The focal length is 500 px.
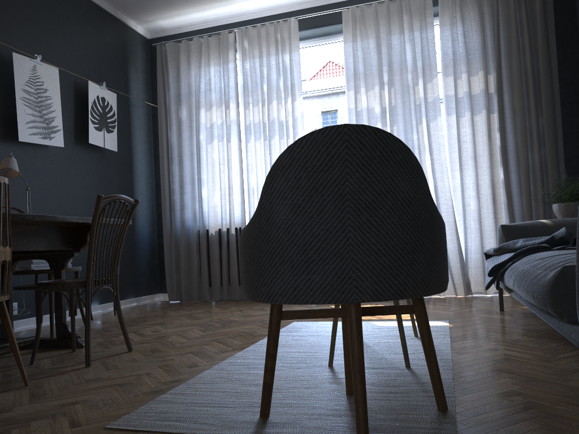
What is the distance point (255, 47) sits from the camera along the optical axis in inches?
201

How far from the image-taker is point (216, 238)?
517cm

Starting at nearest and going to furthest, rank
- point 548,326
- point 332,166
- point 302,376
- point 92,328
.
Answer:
point 332,166 → point 302,376 → point 548,326 → point 92,328

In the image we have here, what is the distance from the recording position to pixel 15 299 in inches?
145

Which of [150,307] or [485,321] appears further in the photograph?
[150,307]

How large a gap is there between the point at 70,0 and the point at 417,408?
4557mm

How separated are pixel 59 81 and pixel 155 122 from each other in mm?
1416

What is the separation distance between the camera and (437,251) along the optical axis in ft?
4.62

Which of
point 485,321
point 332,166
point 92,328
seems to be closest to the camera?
point 332,166

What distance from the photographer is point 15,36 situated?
152 inches

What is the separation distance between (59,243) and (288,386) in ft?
5.48

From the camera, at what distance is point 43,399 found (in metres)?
1.84

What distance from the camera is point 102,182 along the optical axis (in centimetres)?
473

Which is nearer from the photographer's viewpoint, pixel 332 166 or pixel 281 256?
pixel 332 166

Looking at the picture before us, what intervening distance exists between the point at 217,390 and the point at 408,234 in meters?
0.95

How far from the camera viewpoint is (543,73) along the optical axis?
4.27 meters

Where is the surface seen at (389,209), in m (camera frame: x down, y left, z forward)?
(-0.04, -0.26, 1.30)

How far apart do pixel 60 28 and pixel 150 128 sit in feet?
4.84

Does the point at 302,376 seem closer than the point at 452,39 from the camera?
Yes

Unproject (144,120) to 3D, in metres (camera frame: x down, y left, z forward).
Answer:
(-1.15, 1.59, 5.49)

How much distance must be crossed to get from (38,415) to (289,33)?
13.9 ft

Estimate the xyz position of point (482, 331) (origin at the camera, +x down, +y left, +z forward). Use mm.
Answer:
(575, -1037, 2693)

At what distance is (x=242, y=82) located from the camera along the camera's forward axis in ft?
16.7
